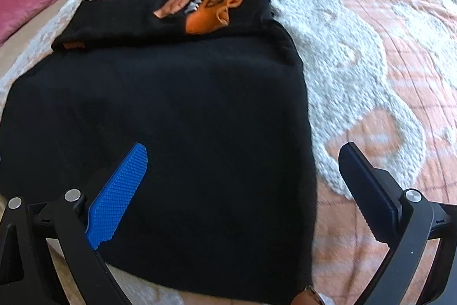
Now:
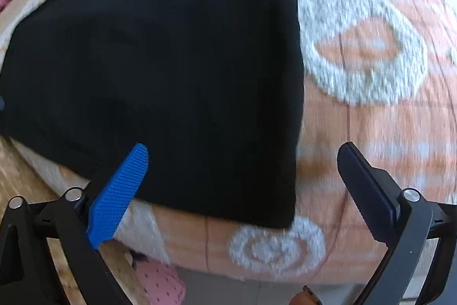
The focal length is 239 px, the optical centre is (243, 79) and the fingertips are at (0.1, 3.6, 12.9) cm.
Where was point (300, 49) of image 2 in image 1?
[312, 153]
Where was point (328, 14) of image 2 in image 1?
[336, 110]
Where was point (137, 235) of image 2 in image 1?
out of view
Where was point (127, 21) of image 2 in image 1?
[136, 112]
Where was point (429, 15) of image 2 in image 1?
[428, 96]
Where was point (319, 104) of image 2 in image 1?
[330, 203]
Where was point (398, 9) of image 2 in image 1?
[399, 96]
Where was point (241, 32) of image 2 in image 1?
[256, 136]
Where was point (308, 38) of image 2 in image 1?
[318, 139]
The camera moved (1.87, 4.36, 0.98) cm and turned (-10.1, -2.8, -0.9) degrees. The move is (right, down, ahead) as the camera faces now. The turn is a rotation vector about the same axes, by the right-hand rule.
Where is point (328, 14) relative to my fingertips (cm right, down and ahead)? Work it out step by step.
In image 1: (336, 110)
Lens distortion: too large to triangulate
Estimated depth ~ 17.1 cm
Right of the camera ~ 6.6 cm
Down from the camera ~ -4.9 cm
Offset = (right, down, depth) - fingertips = (6.6, -4.9, 17.1) - (0.1, 3.6, 12.9) = (6.5, -8.5, 4.2) cm
Would the fingertips close on that exact spot? no
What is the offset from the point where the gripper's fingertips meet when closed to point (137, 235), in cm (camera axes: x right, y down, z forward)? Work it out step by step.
In image 1: out of view, so can't triangulate
Estimated depth ~ 14.1 cm
Right of the camera ~ -8.1 cm
Down from the camera ~ 11.9 cm
Offset = (right, down, depth) - fingertips = (-8.1, 11.9, 14.1) - (0.1, 3.6, 12.9) = (-8.2, 8.3, 1.2) cm
Would the fingertips close on that exact spot? no
